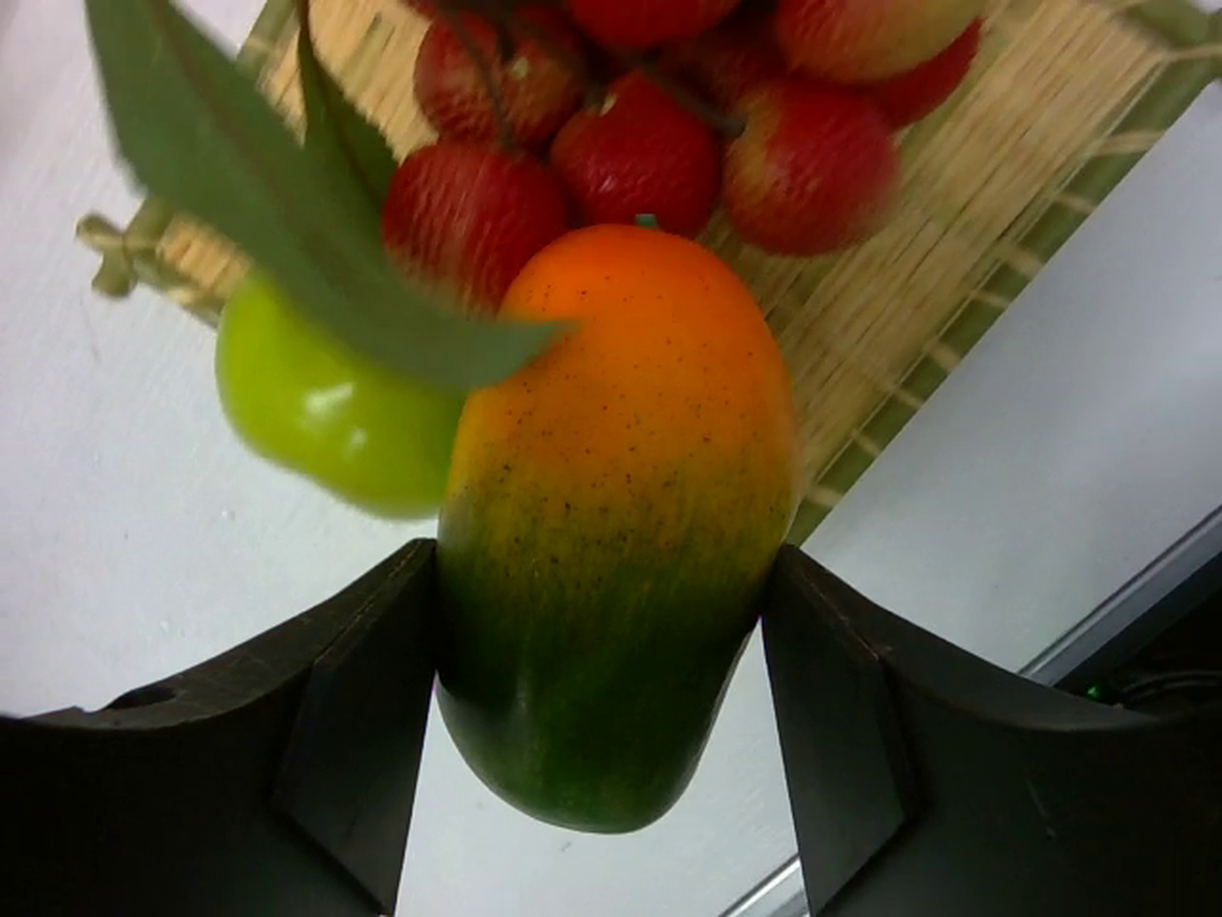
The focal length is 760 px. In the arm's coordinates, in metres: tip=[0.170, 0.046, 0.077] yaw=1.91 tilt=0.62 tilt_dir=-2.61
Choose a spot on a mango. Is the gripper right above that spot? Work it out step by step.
Mango: at (621, 459)
Where the gripper would land: (604, 560)
Error right in the picture ≈ 0.008 m
Error up in the picture ≈ 0.028 m
Picture right, in the arm's axes = (cos(yaw), sin(yaw)) = (cos(1.91), sin(1.91)) = (-0.333, 0.943)
Picture up, in the arm's axes = (-sin(yaw), cos(yaw)) = (-0.943, -0.333)
Move = error right × picture right + error up × picture up = 0.008 × (-0.333, 0.943) + 0.028 × (-0.943, -0.333) = (-0.029, -0.002) m
New position = tip + move = (0.170, 0.046) + (-0.029, -0.002) = (0.141, 0.044) m
Length of the move = √((-0.029)² + (-0.002)²) = 0.029 m
Lined up (within 0.02 m)? 0.029 ≥ 0.02, so no
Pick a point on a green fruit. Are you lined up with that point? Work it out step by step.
Green fruit: at (325, 402)
Where the gripper would land: (604, 560)
Error right in the picture ≈ -0.062 m
Error up in the picture ≈ 0.028 m
Picture right, in the arm's axes = (cos(yaw), sin(yaw)) = (cos(1.91), sin(1.91)) = (-0.333, 0.943)
Picture up, in the arm's axes = (-sin(yaw), cos(yaw)) = (-0.943, -0.333)
Move = error right × picture right + error up × picture up = -0.062 × (-0.333, 0.943) + 0.028 × (-0.943, -0.333) = (-0.006, -0.068) m
New position = tip + move = (0.170, 0.046) + (-0.006, -0.068) = (0.164, -0.022) m
Length of the move = √((-0.006)² + (-0.068)²) = 0.068 m
Lined up (within 0.02 m)? 0.068 ≥ 0.02, so no
